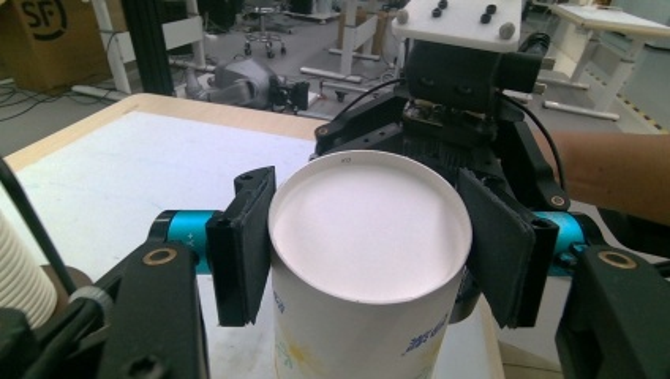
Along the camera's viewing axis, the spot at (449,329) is 26.9 cm out.
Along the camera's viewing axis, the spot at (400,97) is 19.8 cm out.
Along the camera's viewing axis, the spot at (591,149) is 25.4 cm out.
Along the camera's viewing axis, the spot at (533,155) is 16.2 cm out.
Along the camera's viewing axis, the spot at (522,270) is 7.2 cm out.
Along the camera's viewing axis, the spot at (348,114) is 19.9 cm out.
